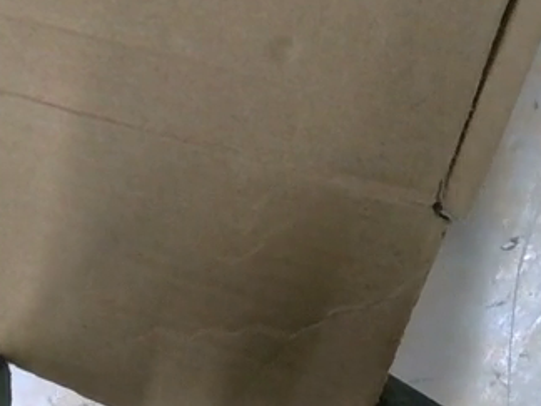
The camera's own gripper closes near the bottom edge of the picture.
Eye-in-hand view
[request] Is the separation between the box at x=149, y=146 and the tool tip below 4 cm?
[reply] No.
